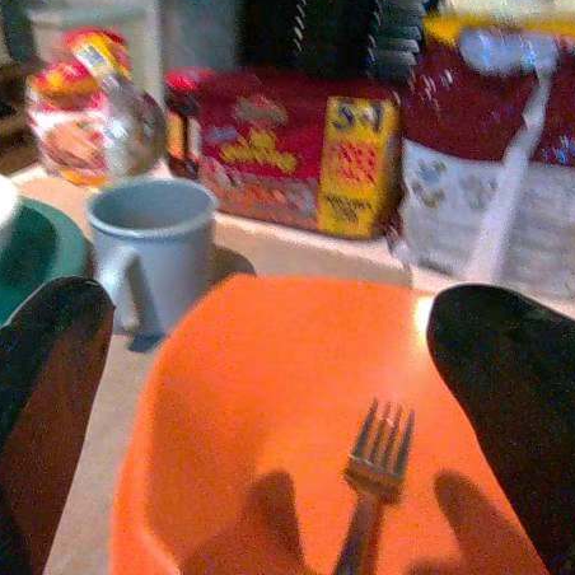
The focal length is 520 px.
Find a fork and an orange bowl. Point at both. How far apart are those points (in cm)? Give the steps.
Fork: pixel (378, 459), depth ≈ 23.4 cm
Orange bowl: pixel (242, 485), depth ≈ 22.0 cm
Offset across the image ≈ 6.3 cm
Depth offset = 23.4 − 22.0 = 1.4 cm
Total distance = √(offset across the image² + depth offset²) = √(6.3² + 1.4²) = 6.5 cm
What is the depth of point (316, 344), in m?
0.258
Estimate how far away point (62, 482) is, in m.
0.075
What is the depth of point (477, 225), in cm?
36.1
